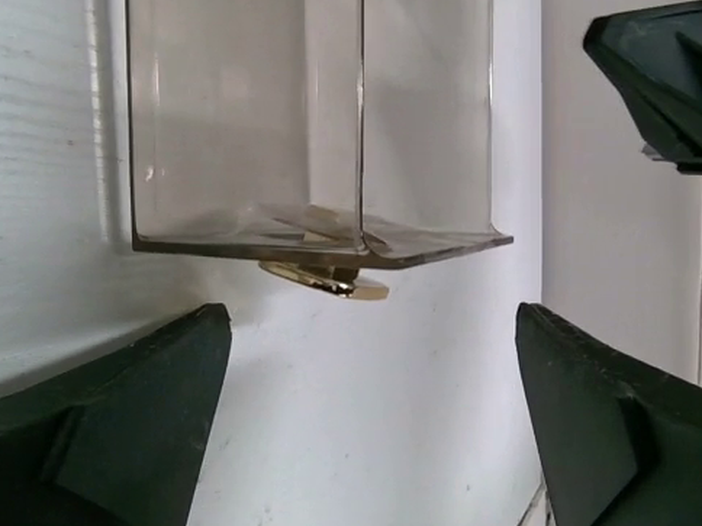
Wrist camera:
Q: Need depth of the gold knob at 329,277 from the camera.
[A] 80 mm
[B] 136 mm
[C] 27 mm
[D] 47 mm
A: B
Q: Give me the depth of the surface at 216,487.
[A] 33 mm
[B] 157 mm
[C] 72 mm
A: B
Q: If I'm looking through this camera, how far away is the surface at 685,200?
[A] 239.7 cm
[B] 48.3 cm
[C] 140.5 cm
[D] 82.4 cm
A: B
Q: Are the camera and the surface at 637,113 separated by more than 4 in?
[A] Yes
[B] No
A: A
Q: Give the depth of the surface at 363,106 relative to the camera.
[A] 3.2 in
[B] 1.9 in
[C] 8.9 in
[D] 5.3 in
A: C
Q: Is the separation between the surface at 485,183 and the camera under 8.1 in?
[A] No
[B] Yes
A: A
